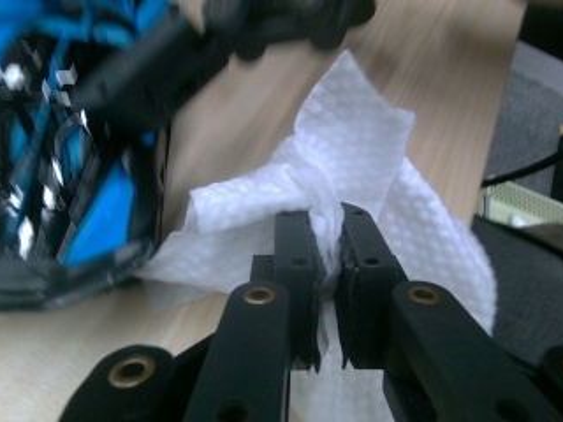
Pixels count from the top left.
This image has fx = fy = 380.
Please estimate how far the spot at (111, 283) lies from the bunched white wipe at (350, 176).

around 7.3 cm

How far from the camera would you say the bunched white wipe at (350, 176) is?

around 11.6 cm

I'd like to know the distance between the spot at (328, 204) and the spot at (90, 225).

around 6.8 cm

What is the true 3D distance from the spot at (298, 206) to the spot at (500, 81)?

around 20.1 cm

